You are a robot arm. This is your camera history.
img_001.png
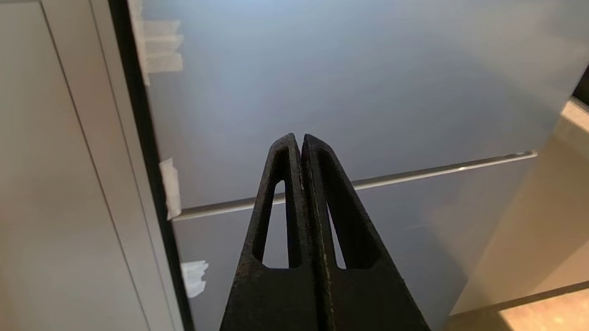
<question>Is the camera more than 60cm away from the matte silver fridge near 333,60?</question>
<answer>no</answer>
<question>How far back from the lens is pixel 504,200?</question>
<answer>73.7cm</answer>
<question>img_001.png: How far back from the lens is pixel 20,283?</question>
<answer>63.8cm</answer>
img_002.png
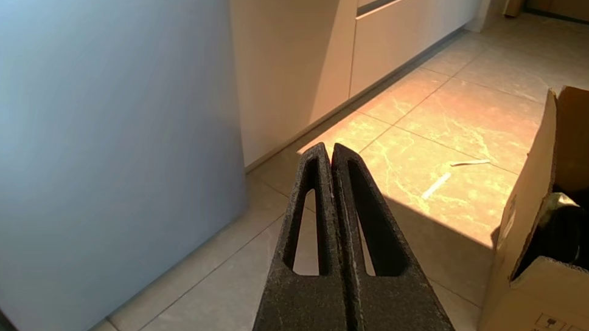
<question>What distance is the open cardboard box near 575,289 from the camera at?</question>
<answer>65.6cm</answer>
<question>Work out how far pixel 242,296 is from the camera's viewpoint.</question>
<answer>96.7cm</answer>
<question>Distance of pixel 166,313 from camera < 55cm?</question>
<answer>no</answer>
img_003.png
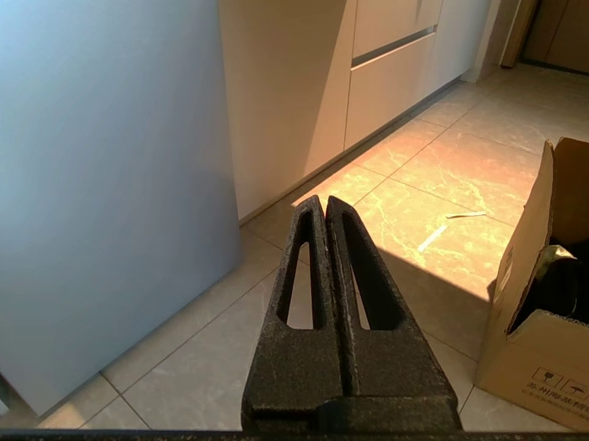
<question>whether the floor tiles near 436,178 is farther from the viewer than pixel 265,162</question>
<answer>yes</answer>
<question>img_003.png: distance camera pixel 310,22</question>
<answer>107.2cm</answer>
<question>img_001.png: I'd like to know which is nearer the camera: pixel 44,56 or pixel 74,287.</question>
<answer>pixel 44,56</answer>
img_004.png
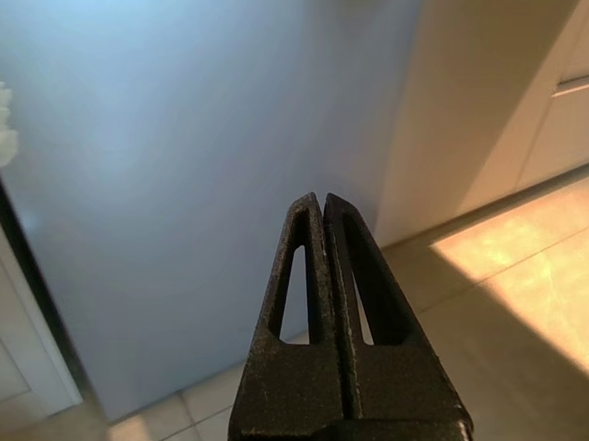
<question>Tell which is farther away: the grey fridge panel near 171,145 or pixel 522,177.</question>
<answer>pixel 522,177</answer>
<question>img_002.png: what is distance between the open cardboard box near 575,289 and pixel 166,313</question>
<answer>83.9cm</answer>
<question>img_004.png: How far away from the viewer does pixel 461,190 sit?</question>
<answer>118.3cm</answer>
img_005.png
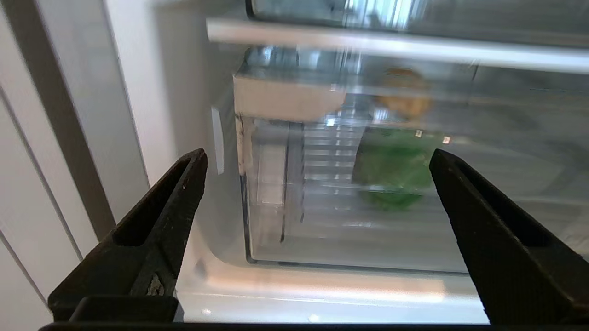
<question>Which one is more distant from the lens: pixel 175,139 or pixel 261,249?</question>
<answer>pixel 261,249</answer>
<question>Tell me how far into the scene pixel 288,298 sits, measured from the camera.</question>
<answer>19.5cm</answer>
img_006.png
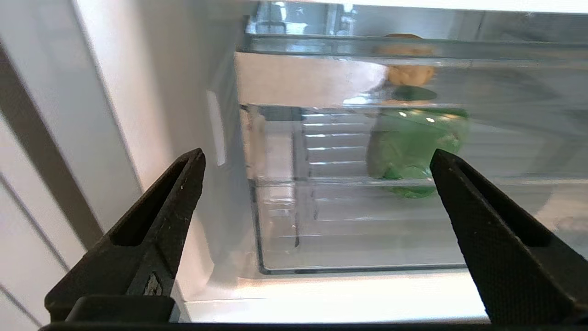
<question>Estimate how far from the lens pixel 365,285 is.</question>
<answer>18.3cm</answer>
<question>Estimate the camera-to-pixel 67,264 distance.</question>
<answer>19.1cm</answer>
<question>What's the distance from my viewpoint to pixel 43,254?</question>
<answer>18.1cm</answer>
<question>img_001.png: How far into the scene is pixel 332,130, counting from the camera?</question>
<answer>51.6cm</answer>
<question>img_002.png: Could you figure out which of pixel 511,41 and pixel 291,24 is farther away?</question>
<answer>pixel 511,41</answer>
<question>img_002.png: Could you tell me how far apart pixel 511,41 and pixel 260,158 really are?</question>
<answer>175.6cm</answer>
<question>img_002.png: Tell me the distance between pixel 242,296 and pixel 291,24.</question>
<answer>73.8cm</answer>
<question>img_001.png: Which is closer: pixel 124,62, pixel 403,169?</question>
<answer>pixel 124,62</answer>
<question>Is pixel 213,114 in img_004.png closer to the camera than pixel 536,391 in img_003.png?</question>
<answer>yes</answer>
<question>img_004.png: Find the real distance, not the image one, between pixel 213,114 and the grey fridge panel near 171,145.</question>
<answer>6.9cm</answer>
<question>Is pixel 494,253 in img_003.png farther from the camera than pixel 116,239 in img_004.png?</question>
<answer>yes</answer>
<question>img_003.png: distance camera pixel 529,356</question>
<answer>76.6cm</answer>
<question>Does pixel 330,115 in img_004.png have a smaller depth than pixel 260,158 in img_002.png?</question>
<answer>yes</answer>
